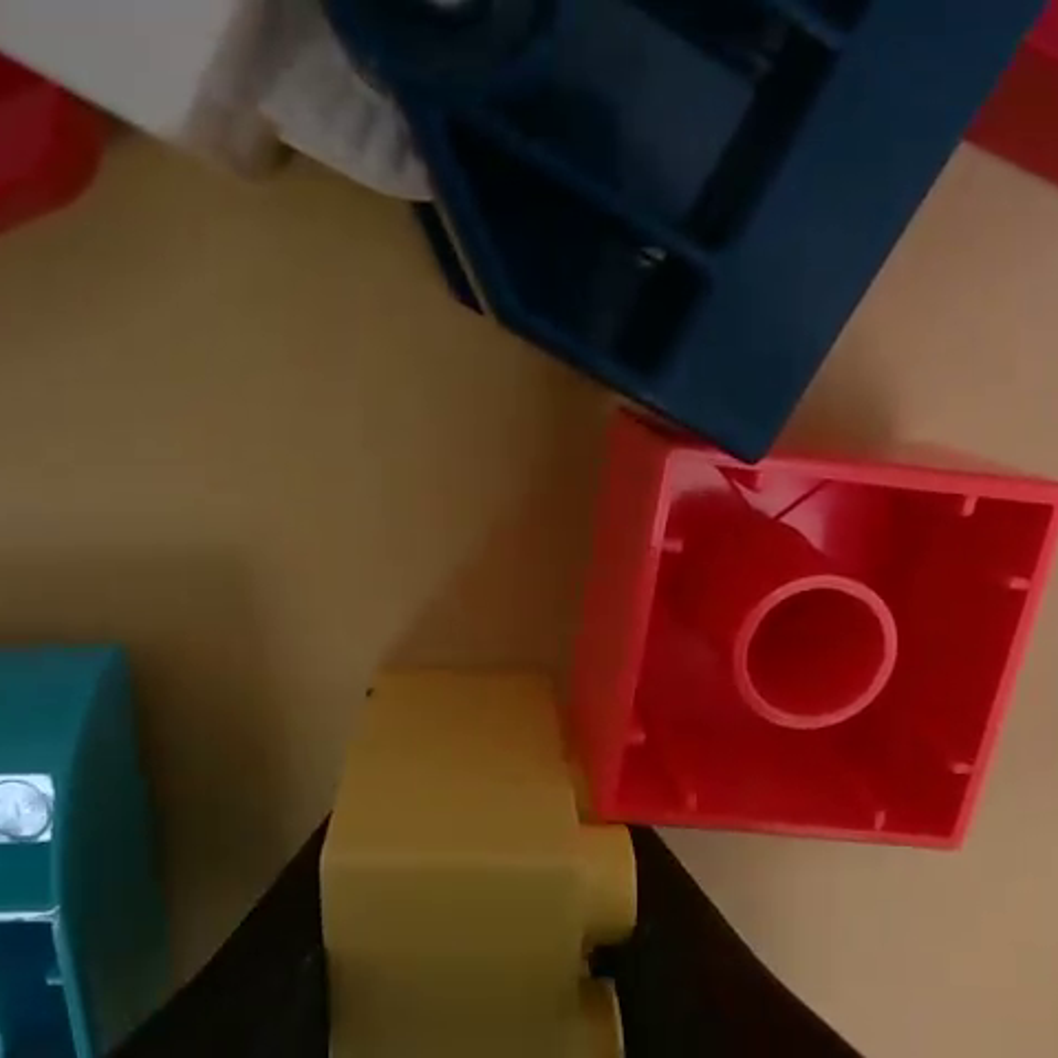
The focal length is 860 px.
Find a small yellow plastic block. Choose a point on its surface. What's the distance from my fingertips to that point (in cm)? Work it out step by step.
Where the fingertips would meet: pixel (475, 849), depth: about 9.5 cm
Small yellow plastic block: pixel (468, 887), depth: about 6.3 cm
Ahead = object depth - fingertip depth = 6.3 - 9.5 = -3.2 cm
Right of the fingertips: about -0.1 cm
Down from the fingertips: about -0.9 cm
Distance = sqrt(ahead^2 + right^2 + down^2) = sqrt((-3.2)^2 + (-0.1)^2 + (-0.9)^2) = 3.3 cm
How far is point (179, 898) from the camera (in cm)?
9.9
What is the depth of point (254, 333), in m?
0.082
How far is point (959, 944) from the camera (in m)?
0.100
